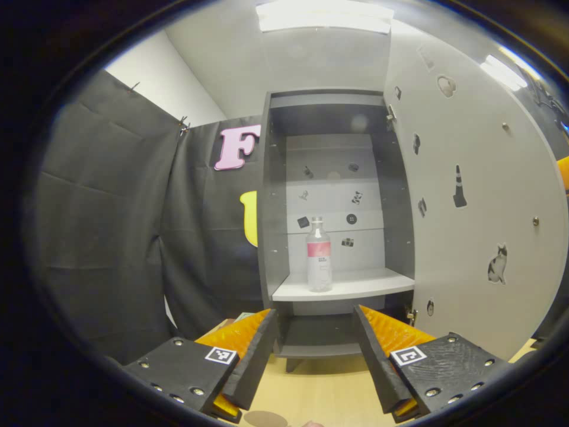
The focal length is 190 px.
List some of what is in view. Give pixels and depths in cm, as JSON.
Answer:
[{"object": "cabinet shelf", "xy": [347, 287], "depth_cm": 41.6}]

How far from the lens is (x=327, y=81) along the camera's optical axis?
1.81 meters

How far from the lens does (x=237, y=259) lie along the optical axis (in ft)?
2.96

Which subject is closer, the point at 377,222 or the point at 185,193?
the point at 377,222

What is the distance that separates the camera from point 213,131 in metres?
1.14

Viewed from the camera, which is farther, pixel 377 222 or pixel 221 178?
pixel 221 178

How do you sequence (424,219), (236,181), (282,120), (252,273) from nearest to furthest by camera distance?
(424,219)
(282,120)
(252,273)
(236,181)

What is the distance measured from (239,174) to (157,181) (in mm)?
544

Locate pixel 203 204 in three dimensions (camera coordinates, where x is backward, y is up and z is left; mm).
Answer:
(-992, 54, 455)

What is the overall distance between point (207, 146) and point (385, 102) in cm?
105.2

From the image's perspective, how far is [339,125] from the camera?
64.0cm

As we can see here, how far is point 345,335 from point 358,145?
82.6 centimetres

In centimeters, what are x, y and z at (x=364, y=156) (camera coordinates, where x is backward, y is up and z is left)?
(-70.5, 27.2, -32.4)

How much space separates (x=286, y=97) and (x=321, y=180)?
1.250 ft

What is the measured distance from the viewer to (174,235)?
0.96 m

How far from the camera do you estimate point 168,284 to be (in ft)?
2.98

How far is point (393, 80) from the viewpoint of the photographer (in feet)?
1.05

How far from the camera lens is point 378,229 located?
0.64 meters
